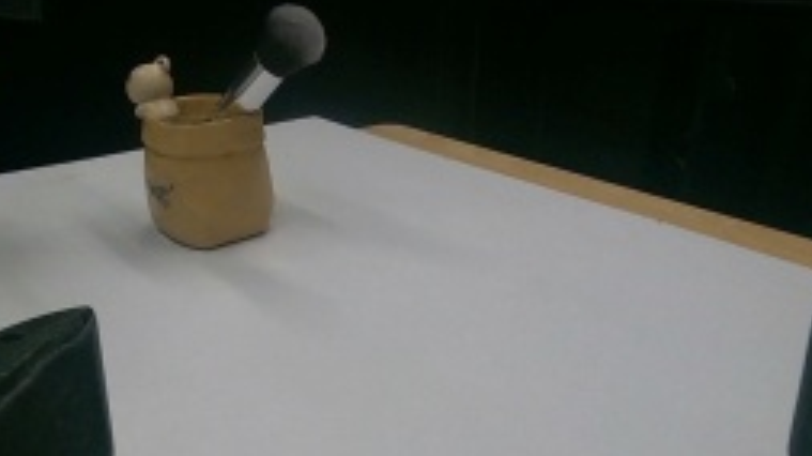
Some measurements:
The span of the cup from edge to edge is 7 centimeters.
